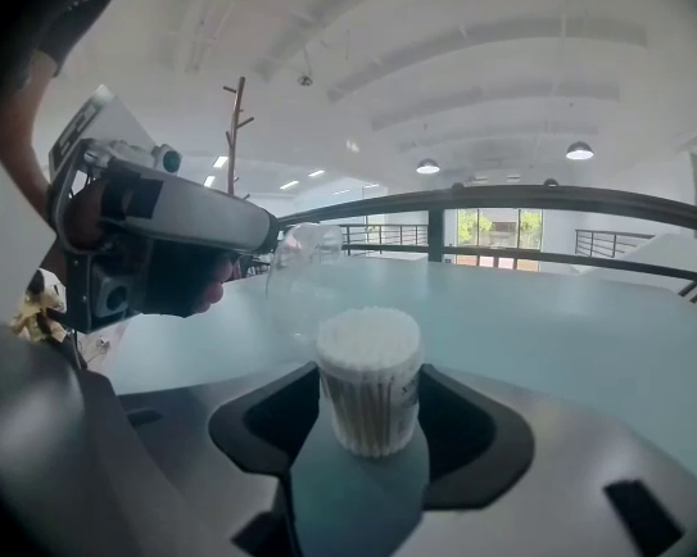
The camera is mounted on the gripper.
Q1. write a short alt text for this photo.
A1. a gripper holds a round tub of cotton swabs over a pale table while another handheld device holds a clear lid nearby.

Q2. I want to know how far the container near (370, 384) is from the camera.
A2. 0.07 m

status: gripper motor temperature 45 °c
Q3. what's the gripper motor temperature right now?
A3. the gripper motor is at 45 °c.

Q4. quick q: pixel (471, 182) under 2 m from the cam? True or false?
A4. false

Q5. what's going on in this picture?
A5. a black-jawed gripper is holding a clear tub packed with cotton swabs, and a second gripper in someone's hand has a see-through lid beside it in a bright white room.

Q6. For my depth test, please say which of pixel (394, 221) and pixel (335, 359) is the farther object.
A6. pixel (394, 221)

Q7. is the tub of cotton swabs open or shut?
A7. open, lid off

